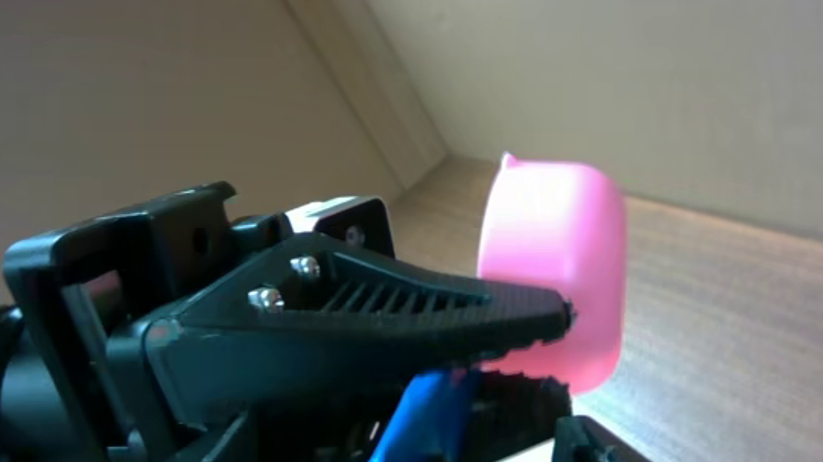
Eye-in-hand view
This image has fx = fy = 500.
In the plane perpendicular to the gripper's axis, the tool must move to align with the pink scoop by 3.4cm right and 2.4cm up.
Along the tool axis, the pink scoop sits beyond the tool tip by 4.0cm.
